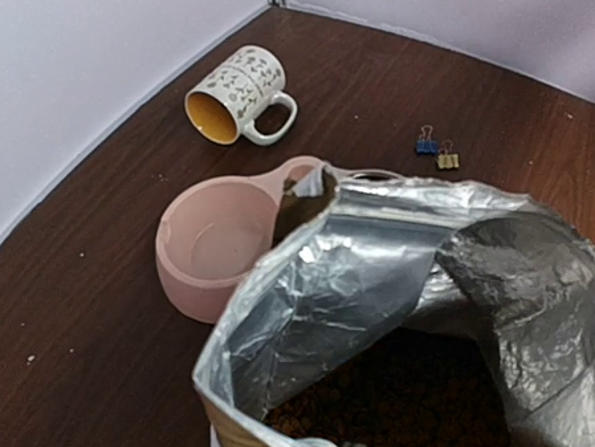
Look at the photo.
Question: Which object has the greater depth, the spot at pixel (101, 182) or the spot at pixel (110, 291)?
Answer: The spot at pixel (101, 182)

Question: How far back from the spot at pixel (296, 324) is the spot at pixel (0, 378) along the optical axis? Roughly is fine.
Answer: Roughly 234 mm

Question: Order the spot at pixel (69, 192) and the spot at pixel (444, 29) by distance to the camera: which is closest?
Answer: The spot at pixel (69, 192)

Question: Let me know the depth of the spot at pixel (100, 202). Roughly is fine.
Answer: Roughly 549 mm

